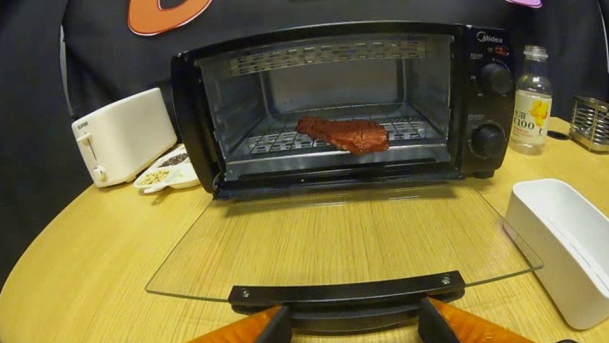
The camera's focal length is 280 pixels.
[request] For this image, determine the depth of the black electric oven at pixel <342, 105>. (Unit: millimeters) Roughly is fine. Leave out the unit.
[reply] 439
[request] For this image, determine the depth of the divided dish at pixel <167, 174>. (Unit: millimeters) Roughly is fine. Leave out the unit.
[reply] 413
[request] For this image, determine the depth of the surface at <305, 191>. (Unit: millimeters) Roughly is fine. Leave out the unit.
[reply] 301
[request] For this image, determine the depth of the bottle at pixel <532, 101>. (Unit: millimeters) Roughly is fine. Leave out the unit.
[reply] 267
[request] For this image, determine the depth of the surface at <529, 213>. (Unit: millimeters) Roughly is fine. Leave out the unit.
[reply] 148
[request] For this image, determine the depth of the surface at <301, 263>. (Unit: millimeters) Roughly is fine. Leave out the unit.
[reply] 208
